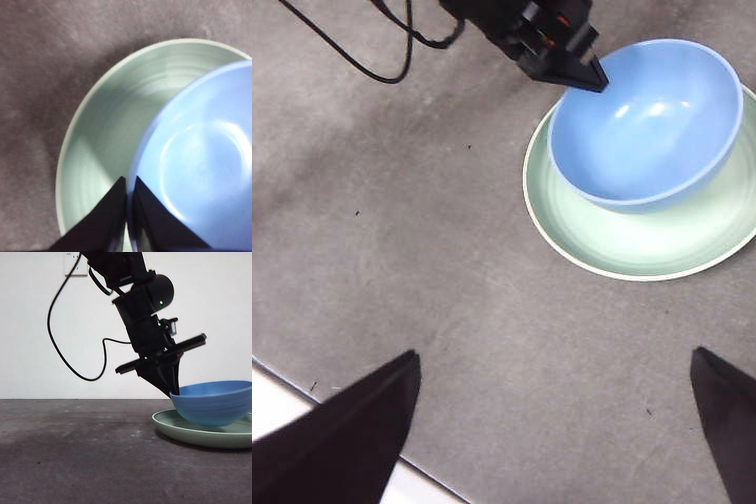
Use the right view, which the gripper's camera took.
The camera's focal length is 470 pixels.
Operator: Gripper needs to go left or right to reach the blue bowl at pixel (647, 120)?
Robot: right
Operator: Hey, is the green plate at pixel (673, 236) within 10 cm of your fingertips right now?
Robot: no
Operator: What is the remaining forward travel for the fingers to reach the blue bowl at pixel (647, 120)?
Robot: 30.2 cm
